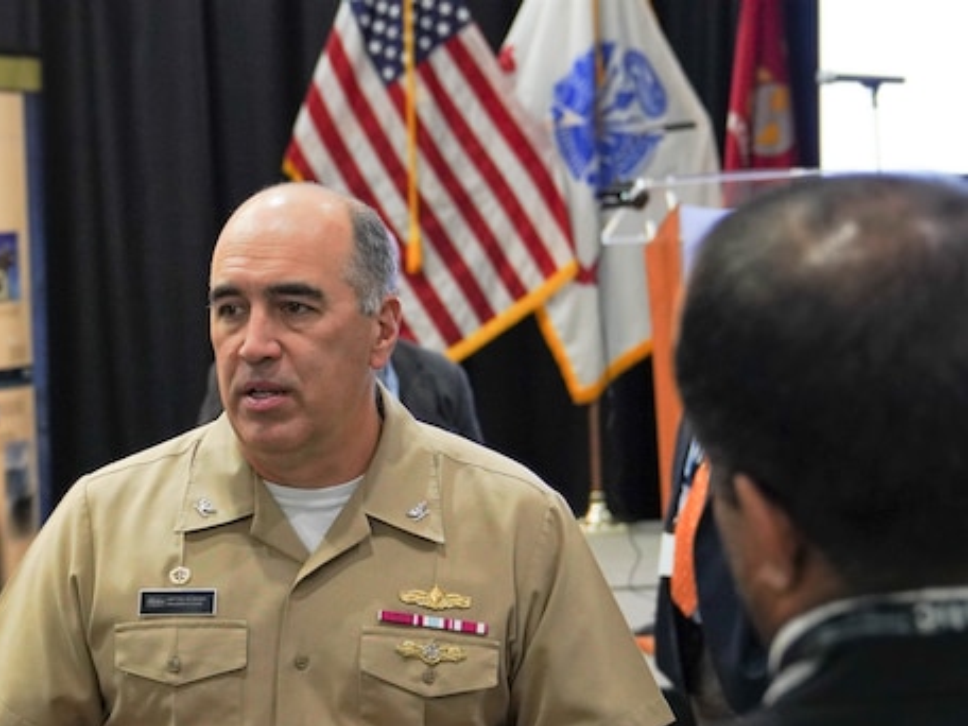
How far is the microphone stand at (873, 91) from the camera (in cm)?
566.8
